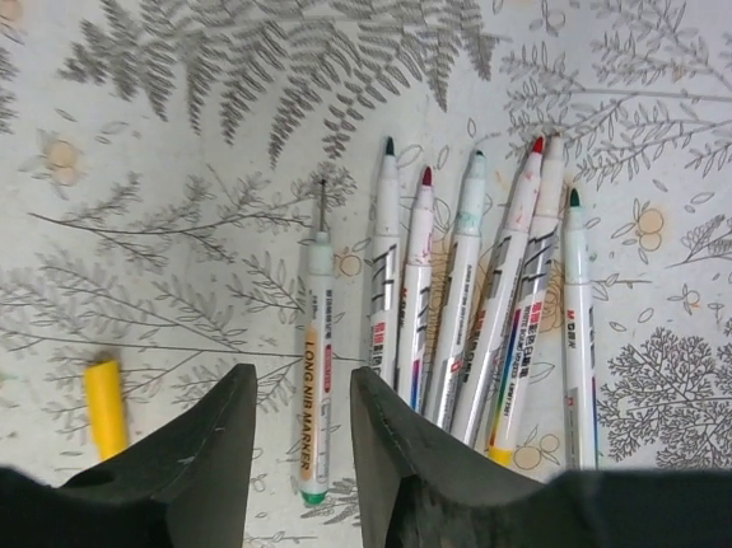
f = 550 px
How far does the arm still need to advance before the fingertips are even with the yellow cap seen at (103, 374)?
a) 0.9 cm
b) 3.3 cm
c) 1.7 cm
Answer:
b
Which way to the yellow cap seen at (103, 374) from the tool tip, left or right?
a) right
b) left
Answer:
b
